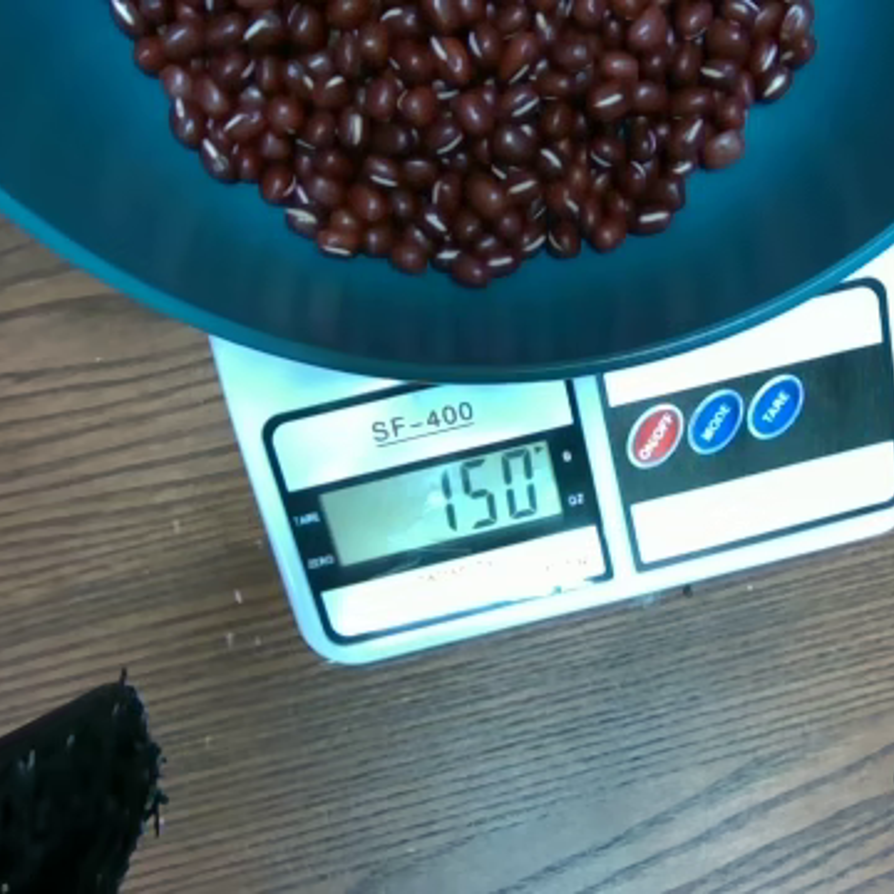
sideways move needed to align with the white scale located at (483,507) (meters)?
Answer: Maybe 0.015 meters left.
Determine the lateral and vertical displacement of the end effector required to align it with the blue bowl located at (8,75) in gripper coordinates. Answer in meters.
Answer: Move 0.073 meters left and 0.070 meters up.
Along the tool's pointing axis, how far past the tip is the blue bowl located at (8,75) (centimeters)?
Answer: 4.9 centimeters.
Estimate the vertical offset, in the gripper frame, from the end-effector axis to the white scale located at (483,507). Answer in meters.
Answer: Move the gripper 0.021 meters down.
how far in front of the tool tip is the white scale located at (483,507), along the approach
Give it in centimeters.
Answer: The white scale located at (483,507): 8.9 centimeters.
